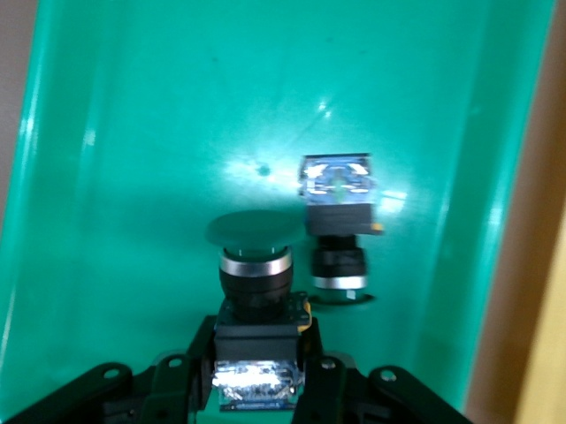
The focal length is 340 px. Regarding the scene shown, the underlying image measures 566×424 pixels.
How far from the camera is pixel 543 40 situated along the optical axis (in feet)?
0.54

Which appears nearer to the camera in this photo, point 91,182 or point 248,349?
point 248,349

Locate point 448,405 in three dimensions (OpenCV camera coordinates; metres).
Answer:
(0.046, 0.054, 0.095)

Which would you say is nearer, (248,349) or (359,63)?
(248,349)

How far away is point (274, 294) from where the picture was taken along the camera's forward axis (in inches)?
5.18

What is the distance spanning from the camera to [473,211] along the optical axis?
18.0 centimetres

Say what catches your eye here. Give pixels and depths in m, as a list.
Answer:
- green button [256,291]: 0.129 m
- green tray [132,177]: 0.197 m

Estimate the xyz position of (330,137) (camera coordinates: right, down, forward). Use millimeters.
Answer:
(25, -43, 194)

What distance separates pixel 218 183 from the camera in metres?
0.20

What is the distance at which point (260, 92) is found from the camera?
0.636ft

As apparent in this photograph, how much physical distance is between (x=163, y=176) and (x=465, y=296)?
0.583ft

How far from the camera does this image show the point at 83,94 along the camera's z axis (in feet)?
0.62

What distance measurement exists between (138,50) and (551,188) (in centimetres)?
24.3

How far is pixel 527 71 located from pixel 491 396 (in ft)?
0.58

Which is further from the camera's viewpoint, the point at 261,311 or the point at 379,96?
the point at 379,96

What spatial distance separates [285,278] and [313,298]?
0.07 metres

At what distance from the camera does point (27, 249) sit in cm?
17.9

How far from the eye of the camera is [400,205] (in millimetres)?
194
